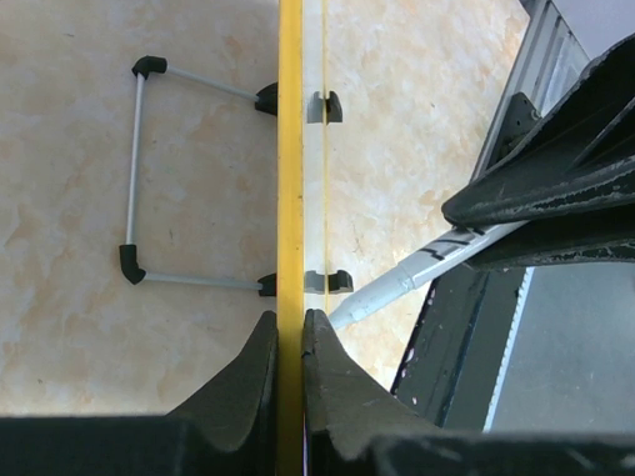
[INFO] 3D distance between pixel (x=450, y=104) and pixel (x=188, y=99) (cm): 31.8
[INFO] camera range to pixel (x=340, y=104) (cm): 49.1
[INFO] pixel (x=188, y=99) camera depth (cm): 39.2
[INFO] shallower of pixel (x=294, y=54) and pixel (x=574, y=134): pixel (x=294, y=54)
[INFO] pixel (x=391, y=55) → pixel (x=340, y=104) length (cm): 10.2
[INFO] closest between pixel (x=23, y=9) and pixel (x=450, y=104): pixel (x=23, y=9)
[INFO] pixel (x=391, y=55) camera distance (cm): 55.1
